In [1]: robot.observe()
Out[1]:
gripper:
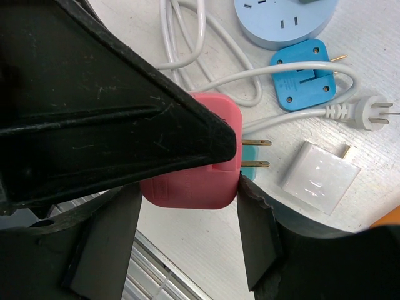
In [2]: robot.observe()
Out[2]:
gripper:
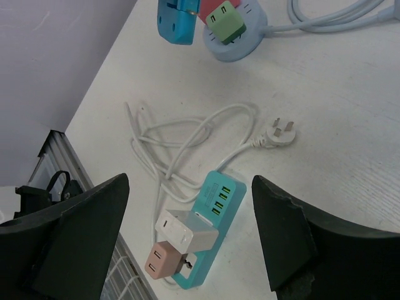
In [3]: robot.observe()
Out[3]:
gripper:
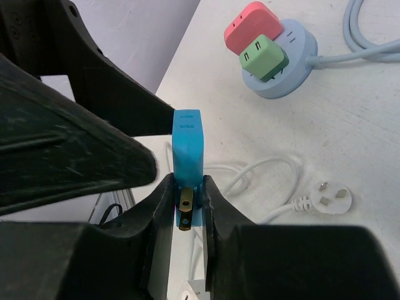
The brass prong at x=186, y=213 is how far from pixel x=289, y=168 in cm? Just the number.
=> 20.4
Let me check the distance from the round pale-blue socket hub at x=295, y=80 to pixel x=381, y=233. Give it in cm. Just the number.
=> 19.0
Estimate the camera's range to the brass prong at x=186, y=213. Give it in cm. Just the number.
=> 12.8
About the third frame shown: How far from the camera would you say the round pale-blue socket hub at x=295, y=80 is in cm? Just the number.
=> 30.5
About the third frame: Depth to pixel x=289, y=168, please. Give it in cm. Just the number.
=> 29.6
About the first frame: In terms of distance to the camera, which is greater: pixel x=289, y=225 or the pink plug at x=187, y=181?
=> pink plug at x=187, y=181
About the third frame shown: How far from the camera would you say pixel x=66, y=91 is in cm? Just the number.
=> 62.6
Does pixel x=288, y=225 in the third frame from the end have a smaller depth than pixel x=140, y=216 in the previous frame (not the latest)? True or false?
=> True.
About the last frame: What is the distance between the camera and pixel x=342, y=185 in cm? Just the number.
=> 22.7
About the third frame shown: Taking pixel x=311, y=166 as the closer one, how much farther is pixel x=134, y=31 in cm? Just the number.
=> 34.6
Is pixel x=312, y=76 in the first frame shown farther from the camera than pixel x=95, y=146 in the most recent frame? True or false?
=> True.
